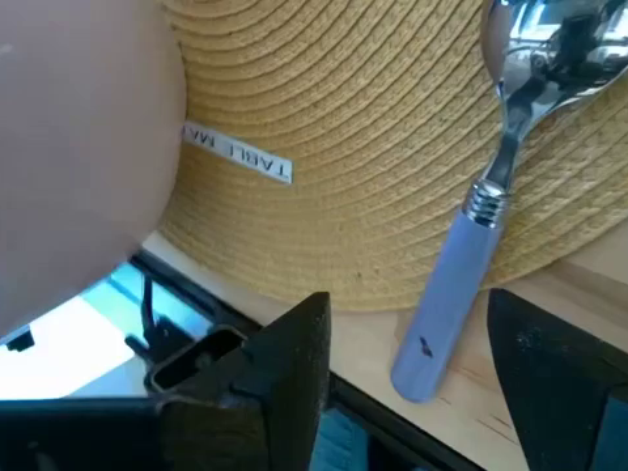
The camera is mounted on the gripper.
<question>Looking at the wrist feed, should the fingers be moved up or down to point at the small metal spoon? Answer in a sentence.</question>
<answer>In the camera picture, the jaws need to travel toward the small metal spoon by going up.</answer>
